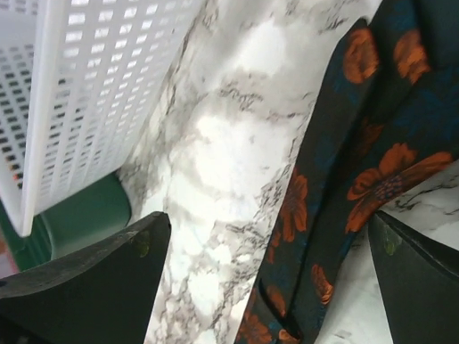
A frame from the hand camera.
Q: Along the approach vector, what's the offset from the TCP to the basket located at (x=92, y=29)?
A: Looks like 7.6 centimeters.
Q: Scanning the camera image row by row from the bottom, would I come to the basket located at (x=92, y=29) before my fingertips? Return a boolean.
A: False.
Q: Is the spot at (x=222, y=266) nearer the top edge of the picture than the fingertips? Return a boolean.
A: False.
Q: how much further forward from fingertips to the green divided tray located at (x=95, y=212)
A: 12.0 centimeters along the approach axis.
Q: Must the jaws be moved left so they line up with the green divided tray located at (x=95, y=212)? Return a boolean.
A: True
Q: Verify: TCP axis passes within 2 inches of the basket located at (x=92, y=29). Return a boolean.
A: False
